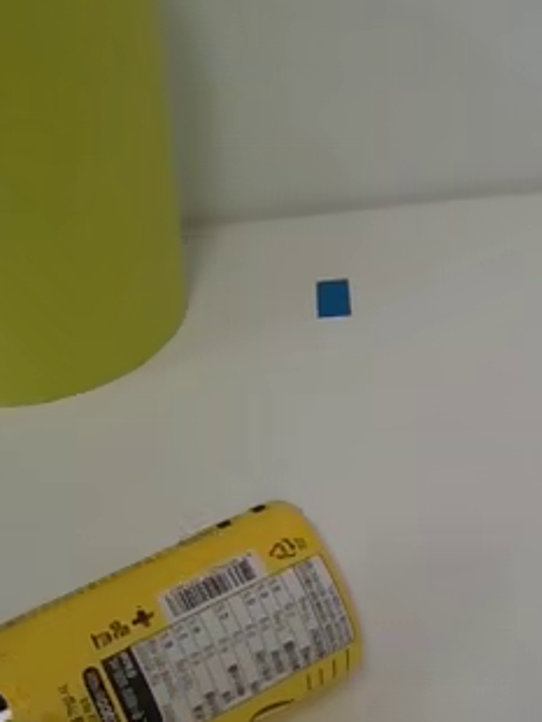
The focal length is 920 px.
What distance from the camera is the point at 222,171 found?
59.4cm

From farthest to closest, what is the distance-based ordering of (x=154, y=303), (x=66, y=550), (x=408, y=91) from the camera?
1. (x=408, y=91)
2. (x=154, y=303)
3. (x=66, y=550)

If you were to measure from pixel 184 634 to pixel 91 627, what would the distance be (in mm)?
27

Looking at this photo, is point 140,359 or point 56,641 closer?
point 56,641

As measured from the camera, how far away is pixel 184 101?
567 millimetres

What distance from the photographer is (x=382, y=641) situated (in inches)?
12.90

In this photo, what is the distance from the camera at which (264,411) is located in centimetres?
44.3

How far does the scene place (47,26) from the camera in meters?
0.364

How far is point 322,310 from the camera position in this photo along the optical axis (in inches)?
20.04

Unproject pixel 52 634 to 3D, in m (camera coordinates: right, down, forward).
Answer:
(-0.064, 0.080, 0.267)

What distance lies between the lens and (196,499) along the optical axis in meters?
0.399

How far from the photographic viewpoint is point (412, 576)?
350mm

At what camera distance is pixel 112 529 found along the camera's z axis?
390mm

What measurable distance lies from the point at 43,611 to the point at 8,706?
3.2cm

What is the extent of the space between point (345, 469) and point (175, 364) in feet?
0.403

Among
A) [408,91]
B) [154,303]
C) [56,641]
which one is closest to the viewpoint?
[56,641]

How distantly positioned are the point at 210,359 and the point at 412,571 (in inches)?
6.98

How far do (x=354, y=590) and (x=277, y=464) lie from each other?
8.1 cm

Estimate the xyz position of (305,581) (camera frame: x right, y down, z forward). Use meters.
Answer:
(0.011, 0.067, 0.279)

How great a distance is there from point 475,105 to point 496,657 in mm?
371

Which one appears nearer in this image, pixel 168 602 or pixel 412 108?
pixel 168 602

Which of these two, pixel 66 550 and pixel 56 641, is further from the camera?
pixel 66 550

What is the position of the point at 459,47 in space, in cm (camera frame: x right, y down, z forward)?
(11.4, -18.8, 55.1)
